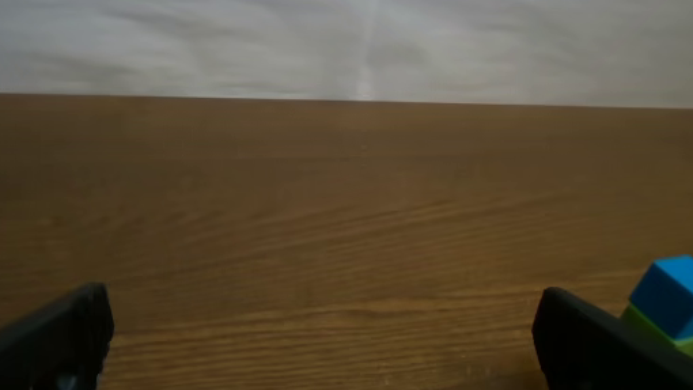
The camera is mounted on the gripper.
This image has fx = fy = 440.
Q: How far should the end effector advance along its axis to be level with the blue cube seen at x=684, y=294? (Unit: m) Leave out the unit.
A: 0.138
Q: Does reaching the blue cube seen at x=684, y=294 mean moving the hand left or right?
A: right
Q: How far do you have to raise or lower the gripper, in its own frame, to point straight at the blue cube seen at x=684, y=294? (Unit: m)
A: down 0.118
